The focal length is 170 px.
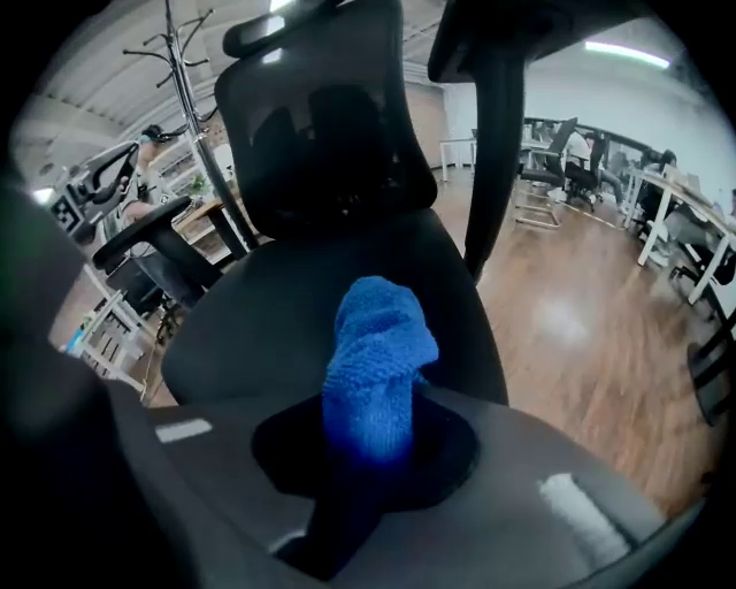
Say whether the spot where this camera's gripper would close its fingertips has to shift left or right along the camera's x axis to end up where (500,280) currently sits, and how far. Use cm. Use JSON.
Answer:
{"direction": "right", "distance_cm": 73.6}

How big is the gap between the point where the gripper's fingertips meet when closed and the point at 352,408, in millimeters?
41

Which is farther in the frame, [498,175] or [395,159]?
[395,159]

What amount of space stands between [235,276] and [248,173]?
255mm

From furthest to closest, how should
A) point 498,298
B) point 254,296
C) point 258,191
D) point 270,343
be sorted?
point 498,298 → point 258,191 → point 254,296 → point 270,343

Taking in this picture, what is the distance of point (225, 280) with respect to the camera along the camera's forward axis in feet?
1.057

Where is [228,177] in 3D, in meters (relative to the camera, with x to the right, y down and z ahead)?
(-0.828, -0.672, 0.737)

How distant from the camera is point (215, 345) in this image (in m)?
0.197

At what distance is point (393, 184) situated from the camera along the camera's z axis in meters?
0.335

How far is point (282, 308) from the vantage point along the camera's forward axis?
0.223 meters

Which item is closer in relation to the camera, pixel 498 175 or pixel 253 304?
pixel 498 175

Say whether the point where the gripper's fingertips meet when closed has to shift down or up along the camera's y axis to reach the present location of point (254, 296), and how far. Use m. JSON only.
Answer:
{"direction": "up", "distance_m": 0.047}

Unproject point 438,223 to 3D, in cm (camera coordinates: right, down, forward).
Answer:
(12.3, -12.4, 28.8)

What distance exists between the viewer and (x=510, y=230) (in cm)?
118.5

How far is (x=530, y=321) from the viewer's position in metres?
0.617

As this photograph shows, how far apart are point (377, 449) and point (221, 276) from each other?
0.500 metres

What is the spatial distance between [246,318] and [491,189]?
13.31 inches

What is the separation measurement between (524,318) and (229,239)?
163.9 centimetres

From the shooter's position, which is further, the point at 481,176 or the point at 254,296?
the point at 254,296

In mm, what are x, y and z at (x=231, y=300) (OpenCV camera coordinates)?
(-247, 14, 263)

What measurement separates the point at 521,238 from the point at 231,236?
6.671 ft

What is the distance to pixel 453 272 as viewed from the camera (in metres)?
0.200

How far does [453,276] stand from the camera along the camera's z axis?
0.640 ft

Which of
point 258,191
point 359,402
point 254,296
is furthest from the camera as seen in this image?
point 258,191

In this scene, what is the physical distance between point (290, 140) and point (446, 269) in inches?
15.77

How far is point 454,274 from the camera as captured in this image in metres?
0.197

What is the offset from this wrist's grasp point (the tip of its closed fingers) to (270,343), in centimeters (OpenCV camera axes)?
(-11.1, 0.7, 8.1)
